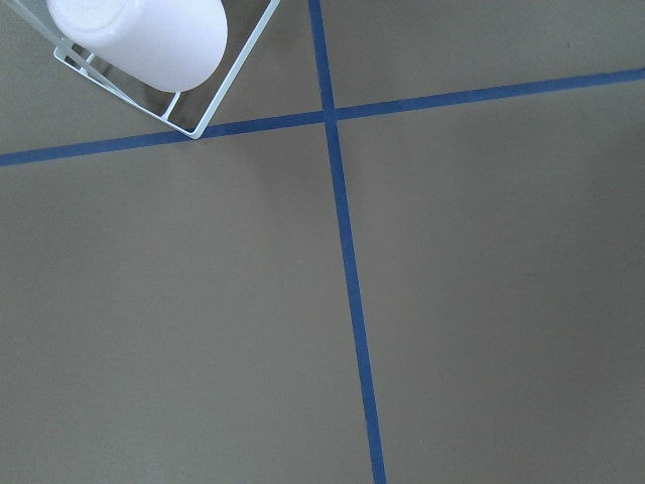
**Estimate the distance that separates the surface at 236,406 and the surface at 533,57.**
About 14.8 inches.

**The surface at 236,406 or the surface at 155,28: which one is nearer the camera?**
The surface at 155,28.

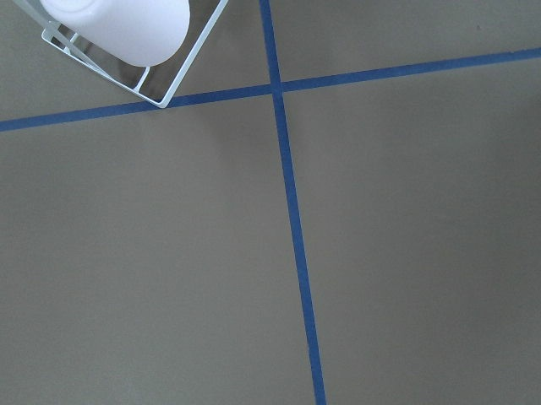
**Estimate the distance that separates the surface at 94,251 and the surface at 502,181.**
About 15.7 inches.

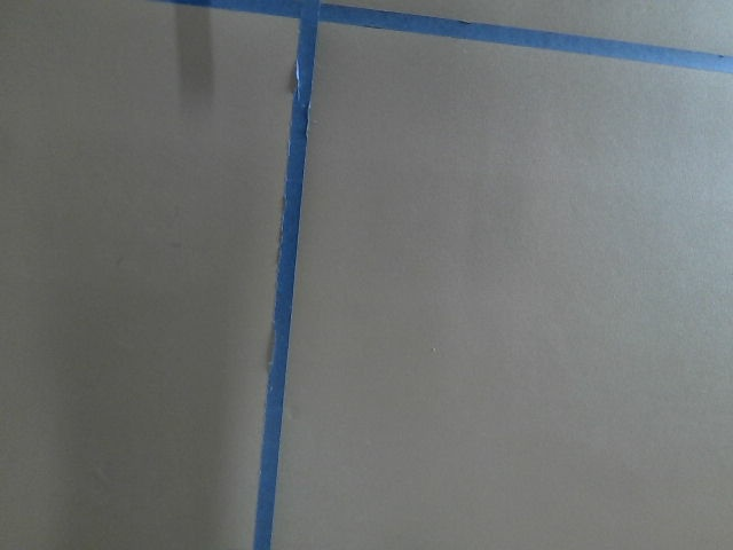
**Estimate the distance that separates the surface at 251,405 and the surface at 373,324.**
About 3.3 inches.

